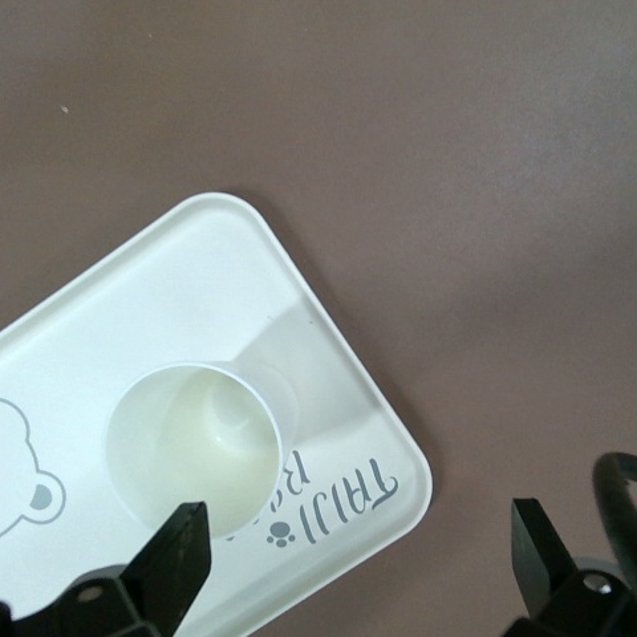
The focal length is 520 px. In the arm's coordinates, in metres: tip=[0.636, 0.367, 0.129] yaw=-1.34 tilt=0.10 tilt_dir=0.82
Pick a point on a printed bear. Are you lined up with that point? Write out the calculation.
Printed bear: at (8, 490)
Spot straight below the gripper: (385, 417)
Offset right in the image ~ -0.227 m
Offset up in the image ~ -0.043 m
Image right, in the arm's axes = (cos(yaw), sin(yaw)) = (cos(-1.34), sin(-1.34)) = (0.229, -0.973)
Image up, in the arm's axes = (-sin(yaw), cos(yaw)) = (0.973, 0.229)
Move = offset right * image right + offset up * image up = -0.227 * (0.229, -0.973) + (-0.043) * (0.973, 0.229) = (-0.094, 0.211) m
Goal = tip + move = (0.636, 0.367) + (-0.094, 0.211) = (0.542, 0.578) m
Length of the move = sqrt((-0.094)**2 + 0.211**2) = 0.231 m
Lined up (within 0.02 m)? 0.231 >= 0.02, so no
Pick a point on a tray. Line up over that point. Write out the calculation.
Tray: at (206, 285)
Spot straight below the gripper: (385, 417)
Offset right in the image ~ -0.102 m
Offset up in the image ~ 0.077 m
Image right, in the arm's axes = (cos(yaw), sin(yaw)) = (cos(-1.34), sin(-1.34)) = (0.229, -0.973)
Image up, in the arm's axes = (-sin(yaw), cos(yaw)) = (0.973, 0.229)
Move = offset right * image right + offset up * image up = -0.102 * (0.229, -0.973) + 0.077 * (0.973, 0.229) = (0.052, 0.117) m
Goal = tip + move = (0.636, 0.367) + (0.052, 0.117) = (0.688, 0.484) m
Length of the move = sqrt(0.052**2 + 0.117**2) = 0.128 m
Lined up before the move (within 0.02 m)? 0.128 >= 0.02, so no
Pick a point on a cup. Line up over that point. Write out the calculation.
Cup: at (197, 430)
Spot straight below the gripper: (385, 417)
Offset right in the image ~ -0.105 m
Offset up in the image ~ -0.004 m
Image right, in the arm's axes = (cos(yaw), sin(yaw)) = (cos(-1.34), sin(-1.34)) = (0.229, -0.973)
Image up, in the arm's axes = (-sin(yaw), cos(yaw)) = (0.973, 0.229)
Move = offset right * image right + offset up * image up = -0.105 * (0.229, -0.973) + (-0.004) * (0.973, 0.229) = (-0.028, 0.101) m
Goal = tip + move = (0.636, 0.367) + (-0.028, 0.101) = (0.608, 0.468) m
Length of the move = sqrt((-0.028)**2 + 0.101**2) = 0.105 m
Lined up before the move (within 0.02 m)? 0.105 >= 0.02, so no
